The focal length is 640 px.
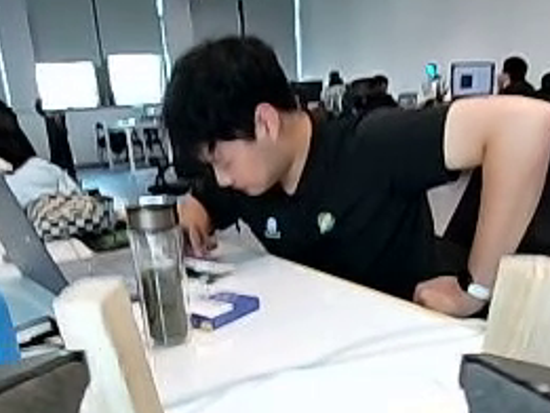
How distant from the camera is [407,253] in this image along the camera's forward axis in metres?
1.078

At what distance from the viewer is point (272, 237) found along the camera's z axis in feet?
3.961

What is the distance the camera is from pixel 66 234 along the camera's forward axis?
1441 millimetres

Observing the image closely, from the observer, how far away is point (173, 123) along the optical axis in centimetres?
102.4

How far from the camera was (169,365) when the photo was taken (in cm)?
72.0

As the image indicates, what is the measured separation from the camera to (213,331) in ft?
2.715

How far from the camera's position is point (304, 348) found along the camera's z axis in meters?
0.748

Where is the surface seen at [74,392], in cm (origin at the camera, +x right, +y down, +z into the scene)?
(-3.0, 2.8, 9.1)

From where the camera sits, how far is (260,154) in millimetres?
1041

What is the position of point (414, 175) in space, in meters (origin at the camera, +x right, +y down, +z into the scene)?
(0.218, -0.044, 1.028)

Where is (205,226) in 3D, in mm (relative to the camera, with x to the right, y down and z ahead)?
(-145, 44, 1337)

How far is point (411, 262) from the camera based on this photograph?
42.55 inches

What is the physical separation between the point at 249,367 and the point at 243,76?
47.6 cm

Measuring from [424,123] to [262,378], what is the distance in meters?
0.525
